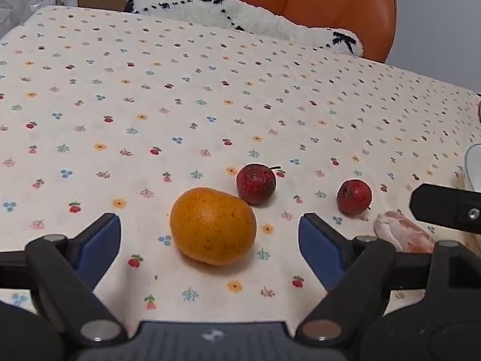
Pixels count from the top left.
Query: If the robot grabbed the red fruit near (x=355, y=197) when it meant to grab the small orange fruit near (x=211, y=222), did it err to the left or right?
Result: right
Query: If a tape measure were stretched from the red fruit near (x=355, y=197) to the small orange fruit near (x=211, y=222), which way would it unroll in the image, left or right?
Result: left
